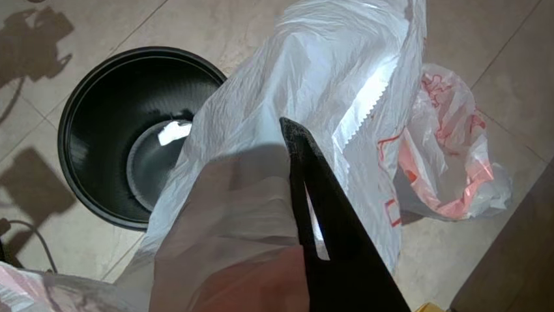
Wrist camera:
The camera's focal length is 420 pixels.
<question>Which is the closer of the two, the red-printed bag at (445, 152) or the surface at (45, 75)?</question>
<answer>the red-printed bag at (445, 152)</answer>
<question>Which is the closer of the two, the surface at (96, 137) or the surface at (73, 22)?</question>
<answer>the surface at (96, 137)</answer>
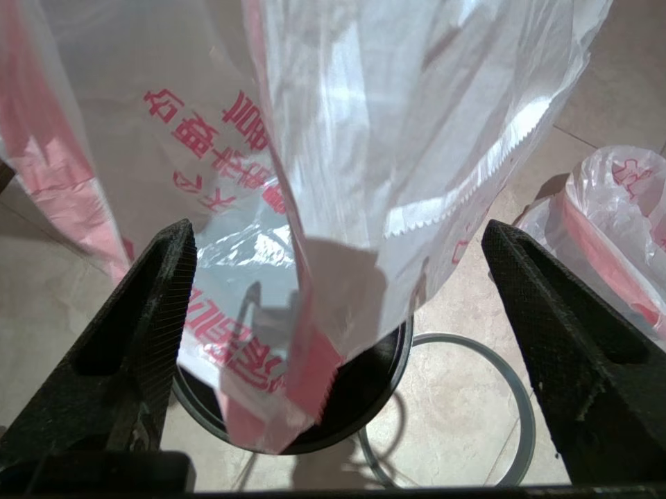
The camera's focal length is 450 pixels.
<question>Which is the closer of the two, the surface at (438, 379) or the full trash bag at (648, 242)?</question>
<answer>the full trash bag at (648, 242)</answer>
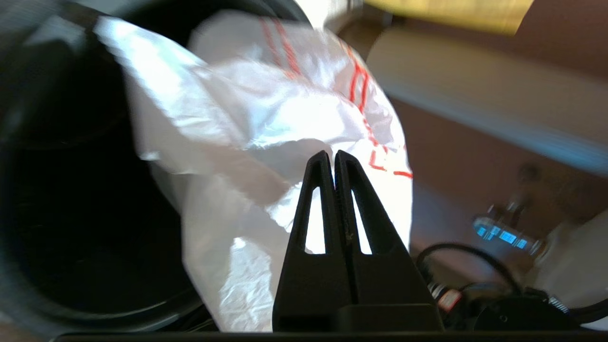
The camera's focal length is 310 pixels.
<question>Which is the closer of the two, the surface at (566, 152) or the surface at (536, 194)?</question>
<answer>the surface at (566, 152)</answer>
